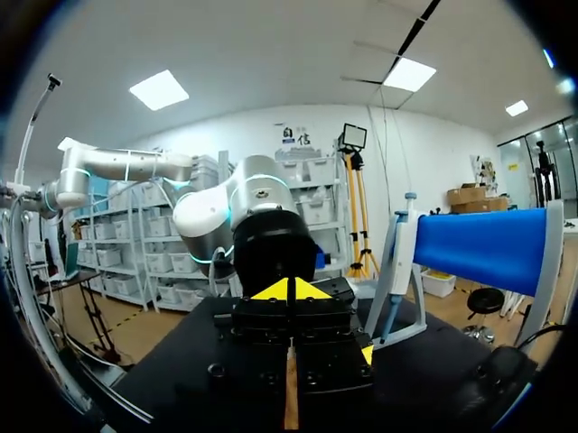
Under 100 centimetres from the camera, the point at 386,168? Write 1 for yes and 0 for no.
0
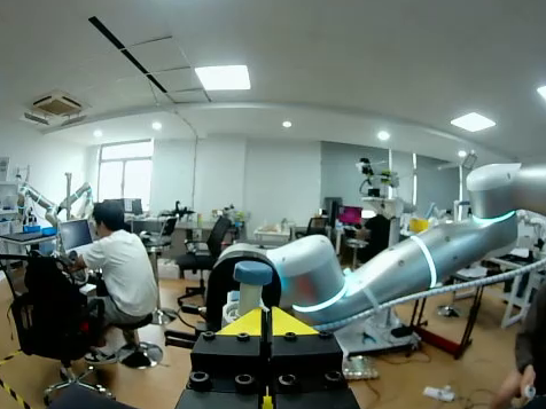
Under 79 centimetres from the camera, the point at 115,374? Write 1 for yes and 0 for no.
0
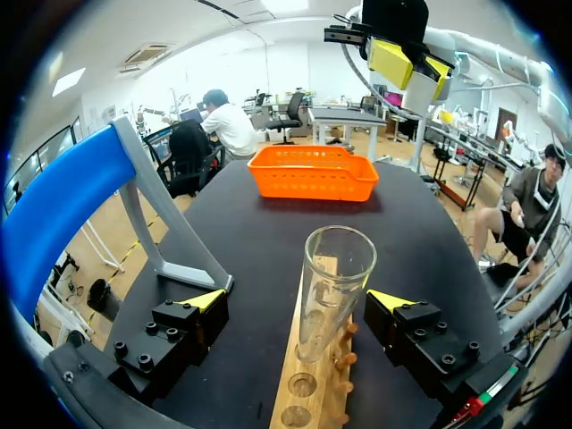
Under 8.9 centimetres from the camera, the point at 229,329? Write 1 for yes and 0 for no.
0
